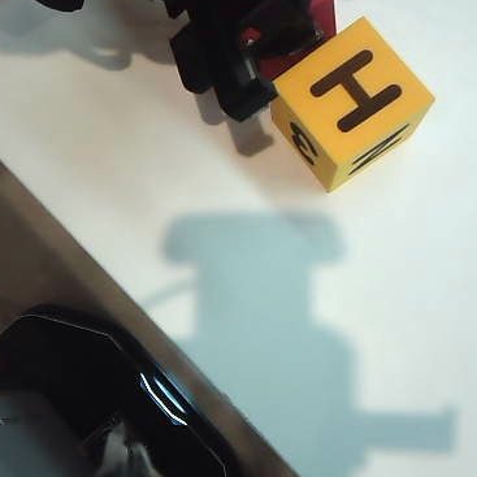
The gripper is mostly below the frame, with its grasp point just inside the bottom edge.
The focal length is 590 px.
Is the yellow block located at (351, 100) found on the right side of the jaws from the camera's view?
yep
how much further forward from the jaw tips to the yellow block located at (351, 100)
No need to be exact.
19 centimeters
